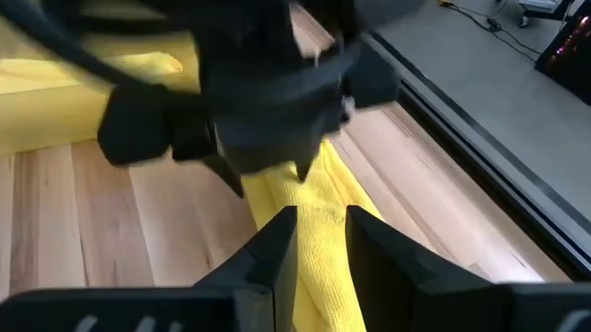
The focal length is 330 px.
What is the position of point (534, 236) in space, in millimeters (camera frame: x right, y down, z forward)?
(228, 67, 307)

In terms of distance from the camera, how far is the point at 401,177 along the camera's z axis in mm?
338

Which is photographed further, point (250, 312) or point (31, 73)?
point (31, 73)

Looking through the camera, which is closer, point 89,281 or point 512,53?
point 89,281

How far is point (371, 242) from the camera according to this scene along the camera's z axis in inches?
3.14

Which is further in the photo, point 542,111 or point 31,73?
point 542,111

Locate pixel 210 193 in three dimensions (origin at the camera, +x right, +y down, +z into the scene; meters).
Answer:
(-0.077, 0.025, 0.294)

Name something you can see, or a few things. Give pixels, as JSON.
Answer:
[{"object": "towel", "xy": [314, 243]}]

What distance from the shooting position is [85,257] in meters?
0.24

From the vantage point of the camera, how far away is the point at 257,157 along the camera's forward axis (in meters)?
0.14

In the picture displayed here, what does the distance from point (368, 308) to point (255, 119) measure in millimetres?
79

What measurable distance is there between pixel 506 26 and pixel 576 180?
1716 mm

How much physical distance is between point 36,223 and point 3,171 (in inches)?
2.74

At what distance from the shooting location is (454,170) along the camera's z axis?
0.35 metres

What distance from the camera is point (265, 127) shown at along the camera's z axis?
13.1cm

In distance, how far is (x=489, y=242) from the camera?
0.986ft

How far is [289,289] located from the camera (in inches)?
3.04

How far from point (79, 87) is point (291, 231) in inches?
11.16
